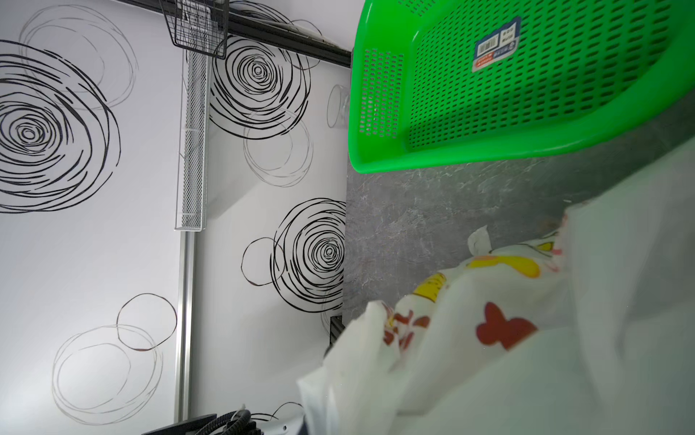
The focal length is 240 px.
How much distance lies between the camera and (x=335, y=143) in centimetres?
73.4

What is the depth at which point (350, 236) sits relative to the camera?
2.086ft

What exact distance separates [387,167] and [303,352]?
1.960 feet

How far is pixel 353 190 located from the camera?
628 mm

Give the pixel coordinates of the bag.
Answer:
(526, 339)

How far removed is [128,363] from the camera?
54.9 cm

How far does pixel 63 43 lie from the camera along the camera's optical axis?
1.664 ft

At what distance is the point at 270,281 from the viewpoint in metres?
0.67

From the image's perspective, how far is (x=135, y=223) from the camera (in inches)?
21.73

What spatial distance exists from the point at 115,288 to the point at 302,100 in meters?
0.62

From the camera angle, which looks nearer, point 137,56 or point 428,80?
point 428,80

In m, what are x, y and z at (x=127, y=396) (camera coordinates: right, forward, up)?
(-0.481, 0.548, -0.379)

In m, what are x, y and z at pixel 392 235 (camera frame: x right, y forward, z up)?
(0.099, 0.462, -0.034)

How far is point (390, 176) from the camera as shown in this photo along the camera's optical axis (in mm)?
479

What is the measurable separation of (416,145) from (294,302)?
51.4 cm

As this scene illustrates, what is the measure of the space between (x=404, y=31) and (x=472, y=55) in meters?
0.14

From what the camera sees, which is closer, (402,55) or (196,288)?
(402,55)

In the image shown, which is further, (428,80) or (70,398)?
(70,398)
